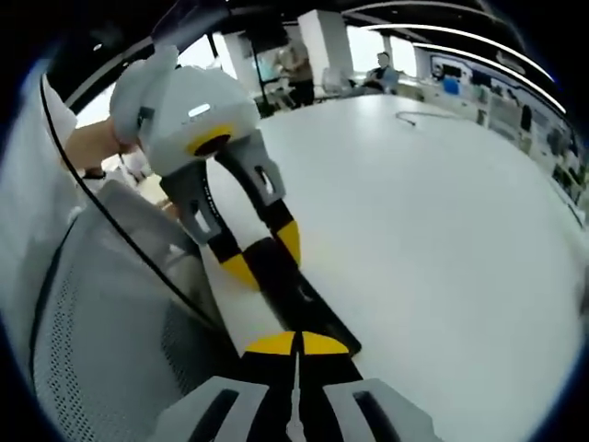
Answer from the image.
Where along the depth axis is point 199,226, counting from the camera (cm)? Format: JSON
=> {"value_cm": 14.1}
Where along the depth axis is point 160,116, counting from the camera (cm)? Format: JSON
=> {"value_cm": 6.3}
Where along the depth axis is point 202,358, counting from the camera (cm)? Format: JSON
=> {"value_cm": 16.4}
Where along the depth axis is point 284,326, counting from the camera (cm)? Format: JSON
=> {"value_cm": 15.8}
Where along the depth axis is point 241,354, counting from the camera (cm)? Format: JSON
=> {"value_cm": 14.6}
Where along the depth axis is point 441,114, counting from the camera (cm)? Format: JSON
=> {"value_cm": 53.1}
